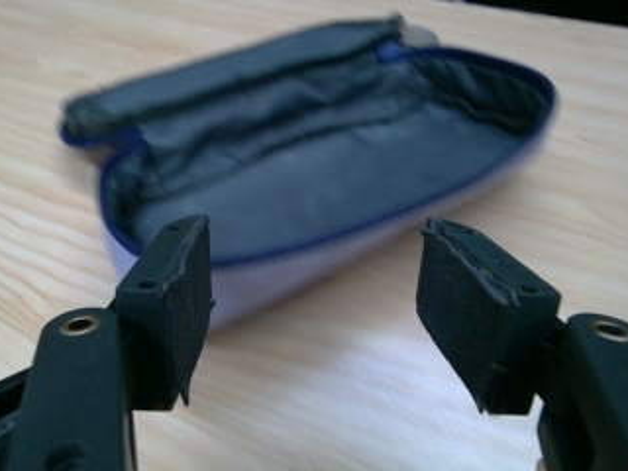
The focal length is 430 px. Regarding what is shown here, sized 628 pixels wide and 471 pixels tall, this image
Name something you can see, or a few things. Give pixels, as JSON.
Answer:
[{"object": "pencil case", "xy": [326, 185]}]

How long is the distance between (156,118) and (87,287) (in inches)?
4.04

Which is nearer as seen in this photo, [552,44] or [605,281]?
[605,281]

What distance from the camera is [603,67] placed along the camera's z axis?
334 millimetres

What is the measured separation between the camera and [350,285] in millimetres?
198

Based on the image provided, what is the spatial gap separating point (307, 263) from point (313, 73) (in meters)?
0.147

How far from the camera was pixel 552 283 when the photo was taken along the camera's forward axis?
0.670 feet

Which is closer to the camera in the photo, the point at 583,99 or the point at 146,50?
the point at 583,99

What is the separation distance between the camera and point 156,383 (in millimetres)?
68

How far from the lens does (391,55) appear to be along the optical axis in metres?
0.282

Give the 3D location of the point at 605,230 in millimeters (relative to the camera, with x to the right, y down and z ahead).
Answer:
(146, -2, 227)

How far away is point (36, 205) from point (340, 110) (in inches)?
7.28

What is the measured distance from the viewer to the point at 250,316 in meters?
0.185

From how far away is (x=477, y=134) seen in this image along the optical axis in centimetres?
26.2

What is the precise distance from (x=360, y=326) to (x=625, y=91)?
10.74 inches

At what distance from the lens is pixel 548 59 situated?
0.339 meters

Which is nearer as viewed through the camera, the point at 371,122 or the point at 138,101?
the point at 138,101

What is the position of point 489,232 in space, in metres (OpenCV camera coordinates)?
(0.088, -0.002, 0.222)
